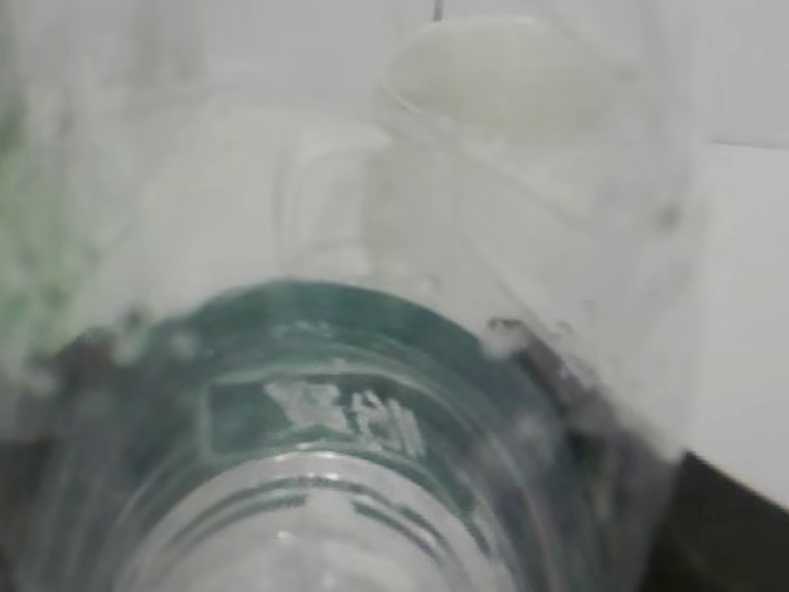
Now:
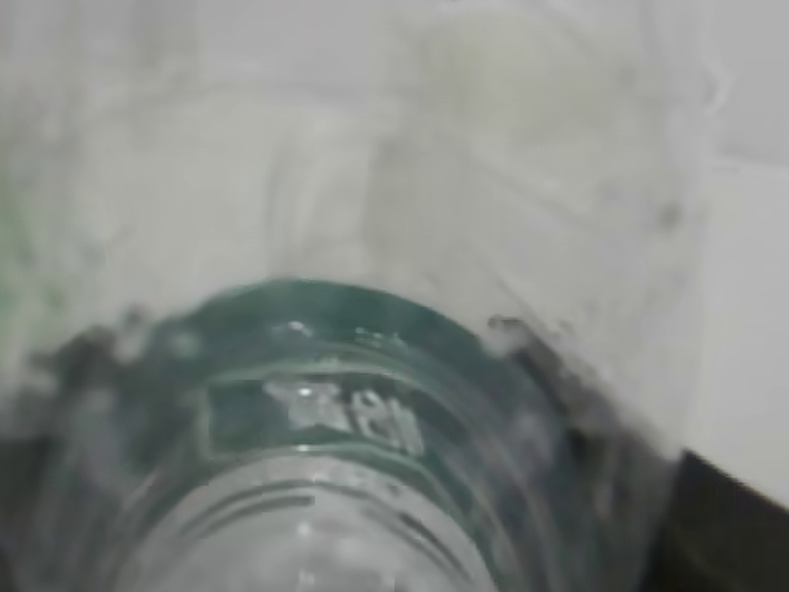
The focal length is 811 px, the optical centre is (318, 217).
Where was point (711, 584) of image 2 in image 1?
on the gripper
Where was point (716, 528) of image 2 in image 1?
on the gripper
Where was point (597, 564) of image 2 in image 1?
on the gripper
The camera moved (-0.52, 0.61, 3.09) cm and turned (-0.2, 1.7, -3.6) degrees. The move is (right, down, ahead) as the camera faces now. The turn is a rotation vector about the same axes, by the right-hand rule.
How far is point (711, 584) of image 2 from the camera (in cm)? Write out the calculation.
Same point in image 1: it moves with the camera, so can't triangulate
Depth ≈ 6.1 cm
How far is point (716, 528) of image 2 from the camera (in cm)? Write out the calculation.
Same point in image 1: it moves with the camera, so can't triangulate
Depth ≈ 7.0 cm
